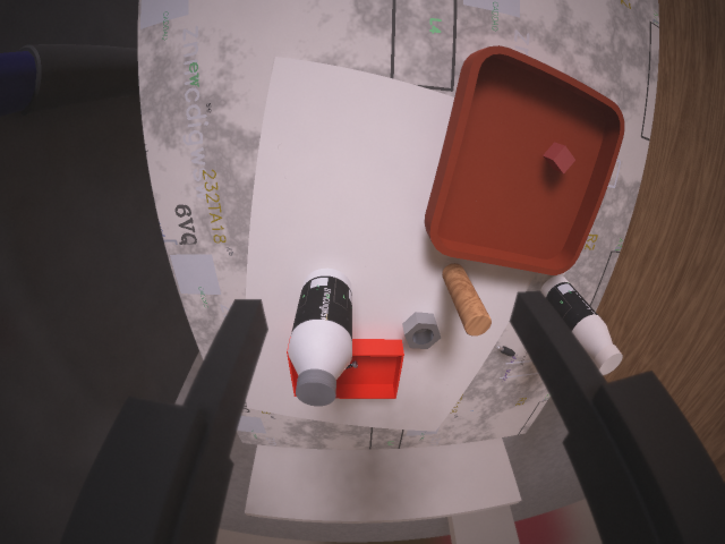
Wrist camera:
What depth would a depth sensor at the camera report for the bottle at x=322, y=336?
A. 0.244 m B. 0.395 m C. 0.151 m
A
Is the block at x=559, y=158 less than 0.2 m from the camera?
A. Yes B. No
B
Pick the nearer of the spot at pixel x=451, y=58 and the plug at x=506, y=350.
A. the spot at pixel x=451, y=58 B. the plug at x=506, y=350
A
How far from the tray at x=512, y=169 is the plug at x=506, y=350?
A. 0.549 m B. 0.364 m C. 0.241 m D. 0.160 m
C
